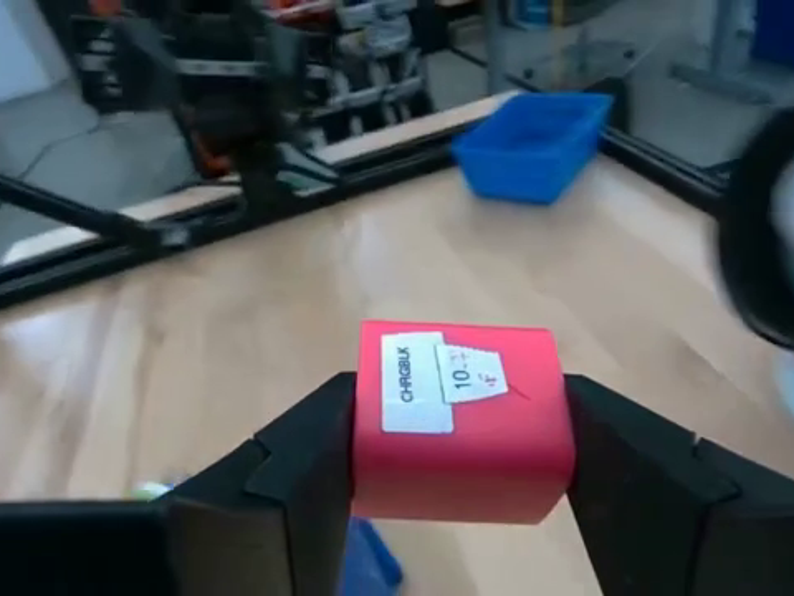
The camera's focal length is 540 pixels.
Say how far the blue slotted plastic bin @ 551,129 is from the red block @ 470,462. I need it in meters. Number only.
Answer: 0.578
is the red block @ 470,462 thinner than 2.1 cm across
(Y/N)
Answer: N
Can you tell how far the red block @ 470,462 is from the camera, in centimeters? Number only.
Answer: 8.9
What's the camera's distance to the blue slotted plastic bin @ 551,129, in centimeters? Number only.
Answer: 60.0
